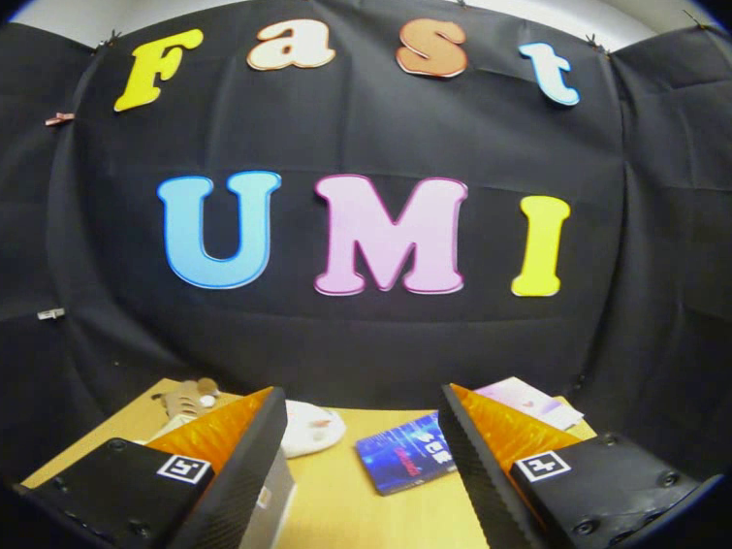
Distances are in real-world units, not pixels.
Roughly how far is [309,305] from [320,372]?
0.704ft

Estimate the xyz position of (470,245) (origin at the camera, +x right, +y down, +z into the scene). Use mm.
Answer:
(257, -79, 747)

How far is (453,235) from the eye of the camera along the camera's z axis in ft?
2.429

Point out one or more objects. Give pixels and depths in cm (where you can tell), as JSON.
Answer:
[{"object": "white shoe", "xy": [311, 429], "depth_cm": 50.4}, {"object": "blue book", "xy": [407, 456], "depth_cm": 49.0}, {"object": "wooden table", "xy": [370, 532]}, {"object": "small brown plush toy", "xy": [187, 400], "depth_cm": 62.4}]

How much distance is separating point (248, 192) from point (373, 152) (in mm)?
320

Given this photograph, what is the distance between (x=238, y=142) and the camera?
686 mm

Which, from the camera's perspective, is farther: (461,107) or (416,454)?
(461,107)

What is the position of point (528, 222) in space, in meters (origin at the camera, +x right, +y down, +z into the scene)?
(0.424, -0.151, 0.741)

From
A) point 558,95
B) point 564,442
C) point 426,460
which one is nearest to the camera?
point 564,442

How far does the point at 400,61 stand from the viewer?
0.658 meters

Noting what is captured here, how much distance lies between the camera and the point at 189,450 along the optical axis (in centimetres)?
7.9

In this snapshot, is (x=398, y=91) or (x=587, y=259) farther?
(x=587, y=259)

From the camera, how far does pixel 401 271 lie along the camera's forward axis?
0.756 metres

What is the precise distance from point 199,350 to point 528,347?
0.931m

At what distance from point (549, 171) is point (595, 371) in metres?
0.760

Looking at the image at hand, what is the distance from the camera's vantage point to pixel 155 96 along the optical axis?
2.118ft

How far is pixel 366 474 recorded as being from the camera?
0.498 m

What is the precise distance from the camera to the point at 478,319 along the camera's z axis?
0.784 meters
